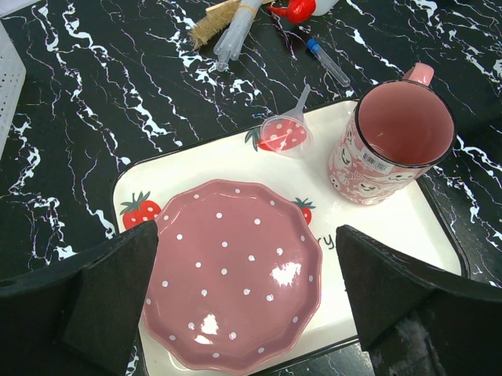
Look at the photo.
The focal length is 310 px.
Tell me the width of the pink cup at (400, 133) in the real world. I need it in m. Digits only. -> 0.083
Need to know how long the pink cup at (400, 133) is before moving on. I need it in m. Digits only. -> 0.132
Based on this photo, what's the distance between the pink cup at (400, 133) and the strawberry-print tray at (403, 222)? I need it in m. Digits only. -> 0.103
